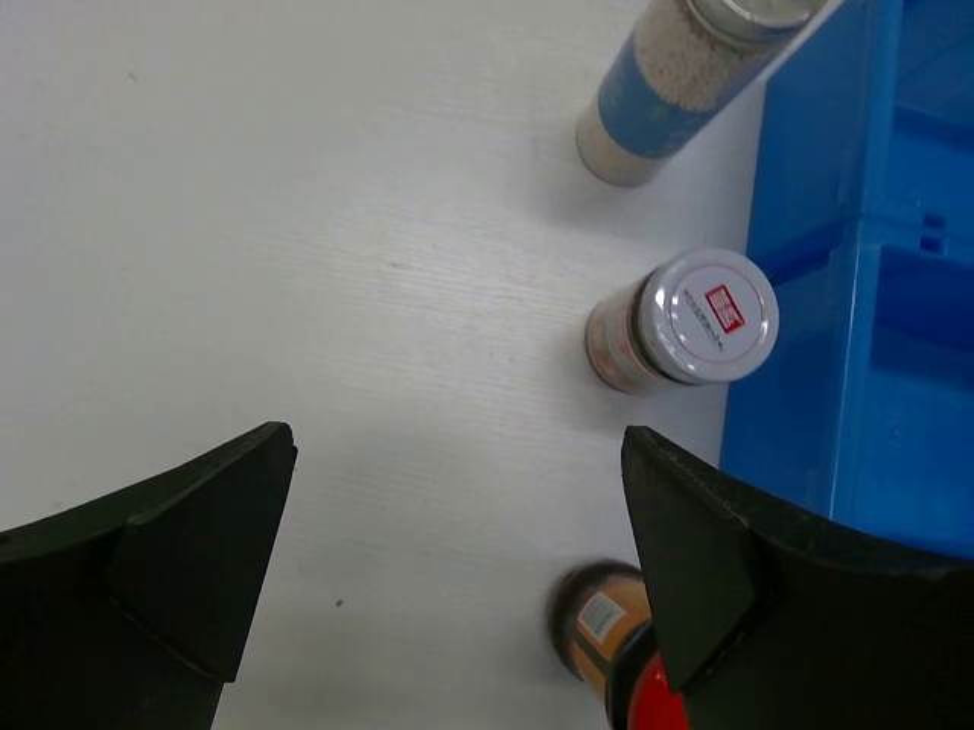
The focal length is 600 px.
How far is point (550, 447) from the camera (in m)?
0.344
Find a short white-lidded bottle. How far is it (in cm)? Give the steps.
Location: (694, 323)
Opposite edges: (674, 259), (688, 383)
Size in pixels = sqrt((688 - 674)**2 + (383 - 259)**2) = 125 px
Physical size ~ 5.5 cm
Distance = focal length * physical size / size in pixels = 600 * 5.5 / 125 = 26.4 cm
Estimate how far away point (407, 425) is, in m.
0.335
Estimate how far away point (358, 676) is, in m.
0.319
